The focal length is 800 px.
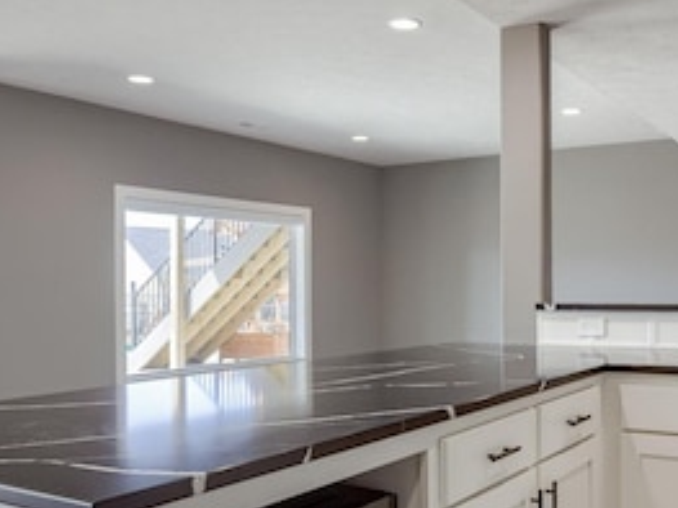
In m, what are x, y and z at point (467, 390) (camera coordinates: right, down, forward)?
(0.30, 0.32, 1.80)

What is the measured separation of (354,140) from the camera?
6.94 metres

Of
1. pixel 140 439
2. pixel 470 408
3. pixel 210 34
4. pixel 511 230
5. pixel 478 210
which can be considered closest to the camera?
pixel 140 439

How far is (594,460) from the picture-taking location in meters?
2.23

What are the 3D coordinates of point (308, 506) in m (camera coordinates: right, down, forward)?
(-0.05, 0.46, 1.46)

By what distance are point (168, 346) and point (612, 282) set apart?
151 inches

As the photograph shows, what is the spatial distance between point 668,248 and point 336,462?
6074 millimetres

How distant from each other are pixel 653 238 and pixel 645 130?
3.42ft

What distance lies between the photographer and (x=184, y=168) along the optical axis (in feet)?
21.3

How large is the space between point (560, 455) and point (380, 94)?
11.7 feet

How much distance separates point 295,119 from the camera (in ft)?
20.2

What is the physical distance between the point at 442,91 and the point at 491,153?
2.43m

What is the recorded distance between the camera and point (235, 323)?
24.4 feet

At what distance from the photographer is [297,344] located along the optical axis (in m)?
7.49

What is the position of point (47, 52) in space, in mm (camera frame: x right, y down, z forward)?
(-1472, -1031, 4643)

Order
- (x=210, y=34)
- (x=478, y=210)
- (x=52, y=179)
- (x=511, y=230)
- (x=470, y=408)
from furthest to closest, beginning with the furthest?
1. (x=478, y=210)
2. (x=52, y=179)
3. (x=210, y=34)
4. (x=511, y=230)
5. (x=470, y=408)

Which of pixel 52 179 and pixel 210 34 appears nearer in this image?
pixel 210 34

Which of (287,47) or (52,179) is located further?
(52,179)

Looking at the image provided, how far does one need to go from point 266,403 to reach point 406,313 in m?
6.53

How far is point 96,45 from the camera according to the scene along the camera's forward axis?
444 cm

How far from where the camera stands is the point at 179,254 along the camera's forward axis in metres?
6.72

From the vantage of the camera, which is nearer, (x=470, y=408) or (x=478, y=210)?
(x=470, y=408)

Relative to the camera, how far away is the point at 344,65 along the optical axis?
461cm
